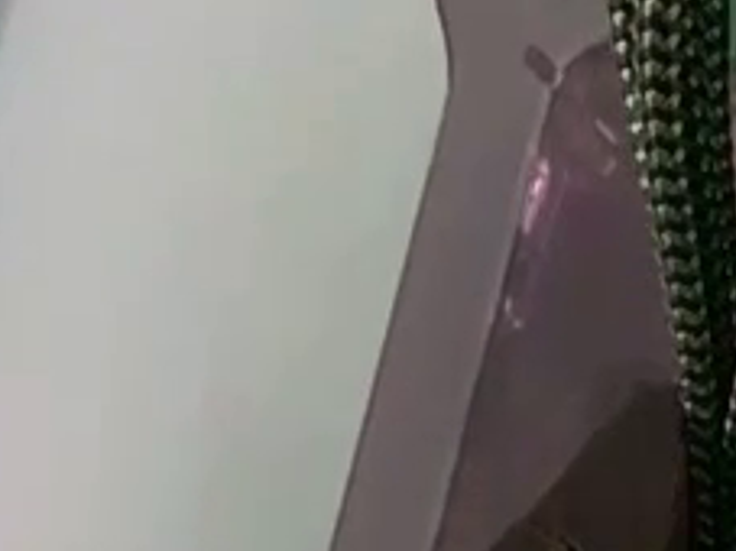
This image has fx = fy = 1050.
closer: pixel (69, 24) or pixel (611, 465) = pixel (611, 465)
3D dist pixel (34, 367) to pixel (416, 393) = 11.6 centimetres
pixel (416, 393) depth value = 28.8 centimetres
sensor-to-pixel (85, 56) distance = 32.9 centimetres
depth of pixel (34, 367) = 33.4 centimetres
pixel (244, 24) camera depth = 31.1 centimetres
